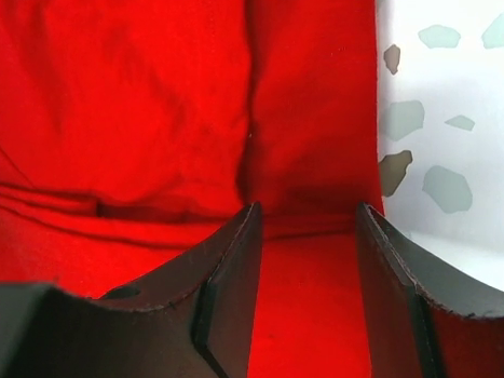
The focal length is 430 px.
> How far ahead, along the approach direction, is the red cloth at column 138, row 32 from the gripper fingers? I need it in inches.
2
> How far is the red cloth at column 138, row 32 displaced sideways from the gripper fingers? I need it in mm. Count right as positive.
-59
